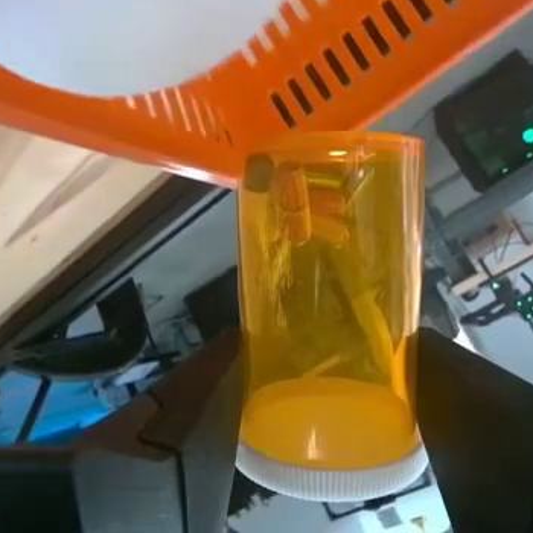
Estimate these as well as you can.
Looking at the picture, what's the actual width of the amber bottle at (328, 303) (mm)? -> 35 mm.
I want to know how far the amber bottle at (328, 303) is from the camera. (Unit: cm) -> 9.0 cm.
